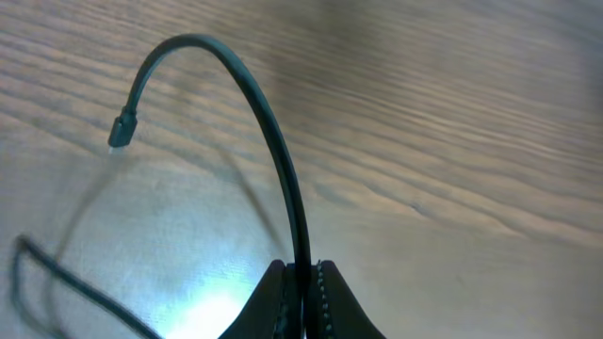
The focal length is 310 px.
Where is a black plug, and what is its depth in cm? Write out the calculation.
Location: (124, 123)
Edges: (117, 147), (129, 111)
Size in pixels = √((129 - 117)² + (147 - 111)²) = 38 px
Real size ≈ 2.8 cm
Distance from the camera = focal length · real size / size in pixels = 310 · 2.8 / 38 = 22.8 cm
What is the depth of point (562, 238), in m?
0.29
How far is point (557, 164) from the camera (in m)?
0.29
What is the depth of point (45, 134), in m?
0.21
